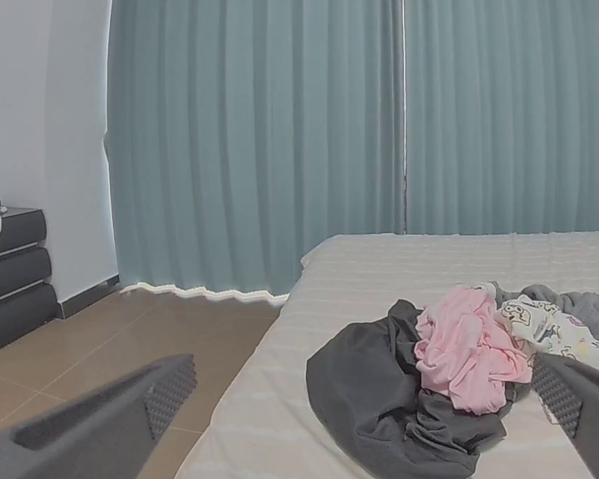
Looking through the camera, the spot at pixel (399,208) is about 6 feet away.
Looking through the camera, the spot at pixel (244,126) is about 6 feet away.
Looking through the camera, the spot at pixel (574,225) is about 5 feet away.
Looking through the camera, the spot at pixel (379,95) is about 5 feet away.
